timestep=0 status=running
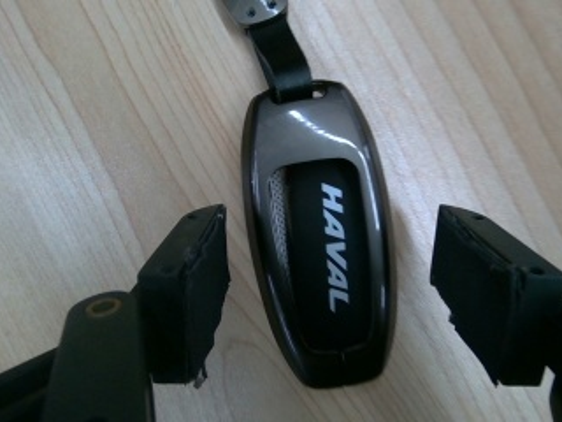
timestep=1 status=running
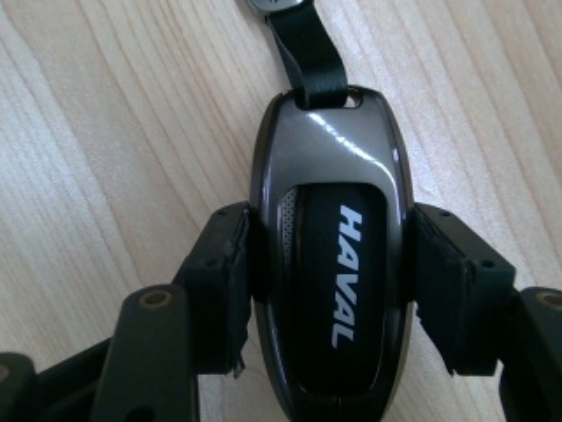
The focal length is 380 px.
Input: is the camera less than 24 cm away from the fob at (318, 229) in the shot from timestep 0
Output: Yes.
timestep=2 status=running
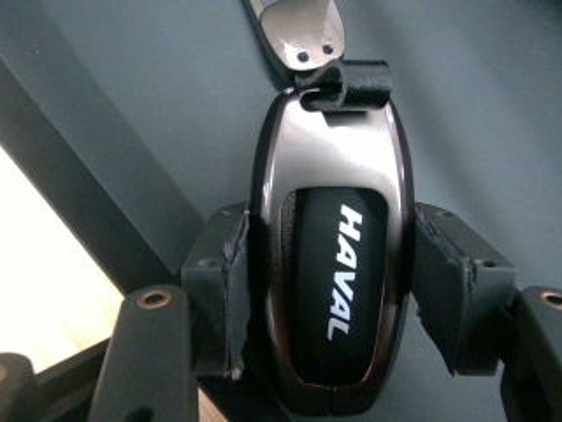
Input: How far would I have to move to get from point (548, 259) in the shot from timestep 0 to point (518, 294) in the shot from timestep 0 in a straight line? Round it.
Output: ~7 cm.
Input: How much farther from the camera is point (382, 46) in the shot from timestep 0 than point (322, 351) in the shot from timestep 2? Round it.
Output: 4 cm.
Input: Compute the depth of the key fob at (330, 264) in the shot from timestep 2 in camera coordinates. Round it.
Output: ~8 cm.
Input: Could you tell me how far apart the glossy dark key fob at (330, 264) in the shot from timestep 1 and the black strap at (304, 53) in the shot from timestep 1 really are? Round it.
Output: ~5 cm.
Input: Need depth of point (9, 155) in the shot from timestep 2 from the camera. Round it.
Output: ~11 cm.
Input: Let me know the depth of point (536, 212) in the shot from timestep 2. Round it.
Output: ~12 cm.
